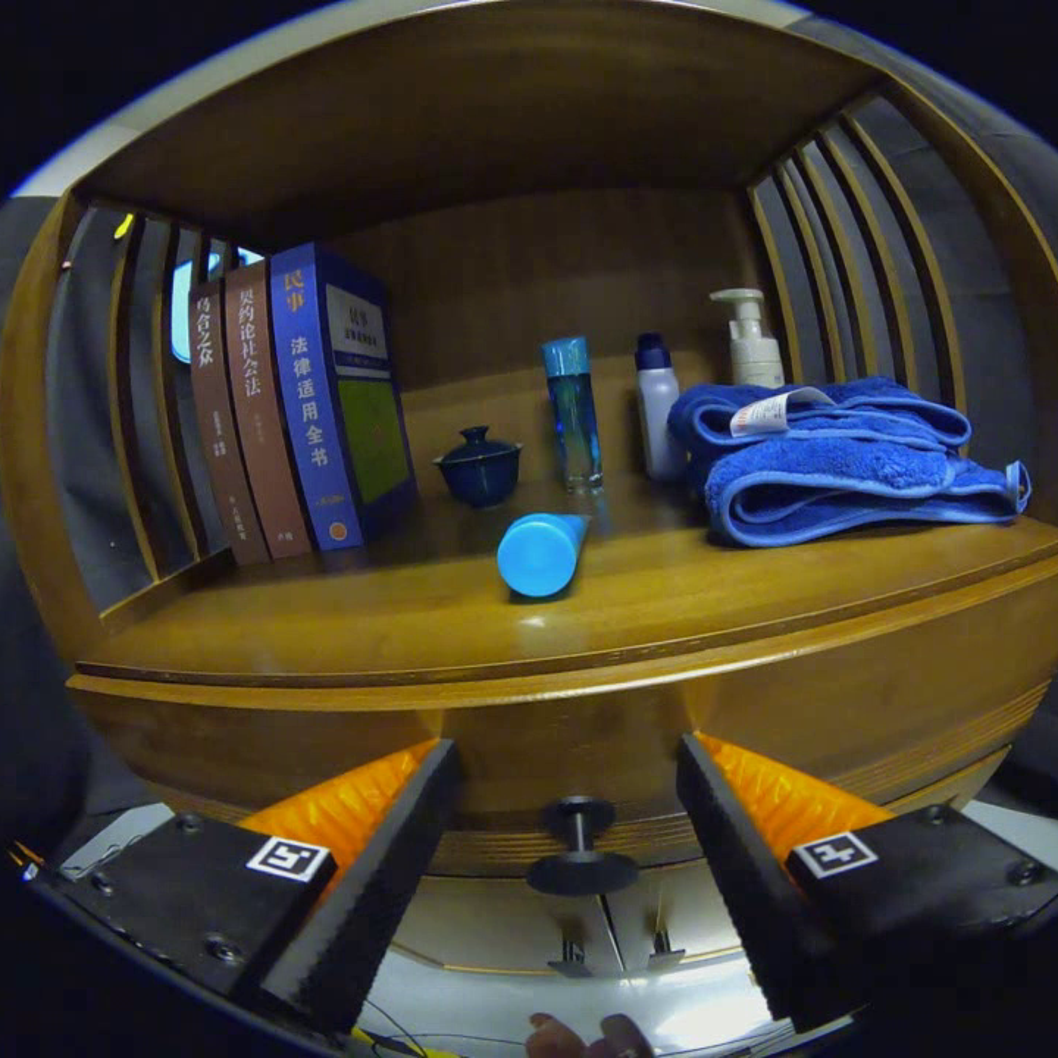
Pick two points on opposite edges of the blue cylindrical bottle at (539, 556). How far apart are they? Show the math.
True size ≈ 3.2 cm
Opposite edges: (495, 556), (579, 556)
Size in pixels = 579 - 495 = 84 px
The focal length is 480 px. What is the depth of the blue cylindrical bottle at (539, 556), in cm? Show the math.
Distance = focal length * true size / size in pixels = 480 * 3.2 / 84 = 18.3 cm
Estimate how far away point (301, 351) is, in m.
0.271
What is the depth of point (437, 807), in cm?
10.7
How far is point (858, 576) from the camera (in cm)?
15.7
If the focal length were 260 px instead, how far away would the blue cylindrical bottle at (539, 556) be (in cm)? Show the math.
Distance = focal length * true size / size in pixels = 260 * 3.2 / 84 = 9.9 cm
